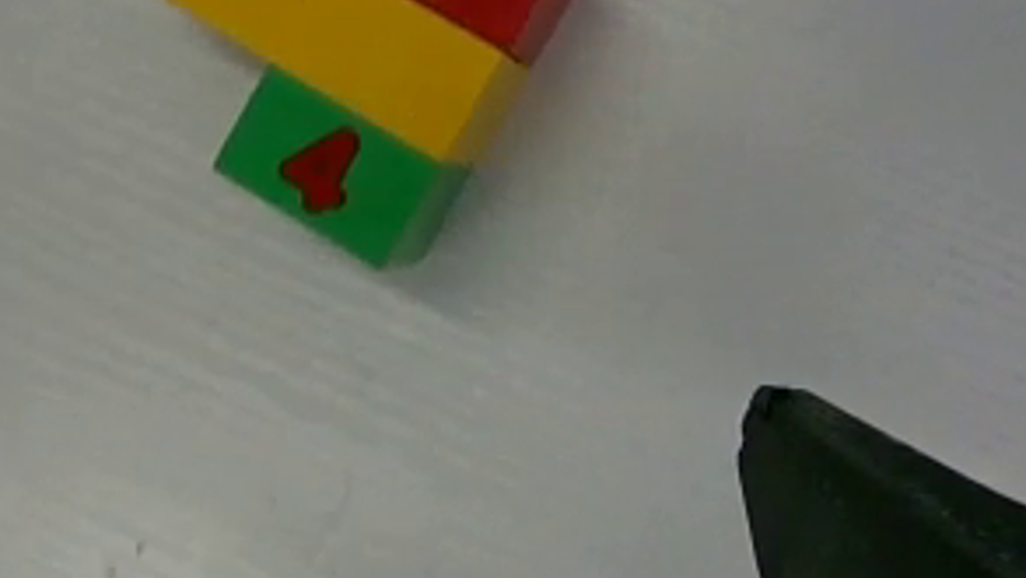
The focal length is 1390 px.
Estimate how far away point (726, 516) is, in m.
0.228
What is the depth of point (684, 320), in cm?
22.9
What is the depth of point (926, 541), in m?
0.100
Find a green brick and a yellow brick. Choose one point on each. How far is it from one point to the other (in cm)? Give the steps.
Green brick: at (295, 145), depth ≈ 21.2 cm
Yellow brick: at (386, 57), depth ≈ 20.9 cm
Difference across the image ≈ 1.9 cm
Depth difference = 21.2 − 20.9 = 0.3 cm
Distance = √(difference across the image² + depth difference²) = √(1.9² + 0.3²) = 1.9 cm
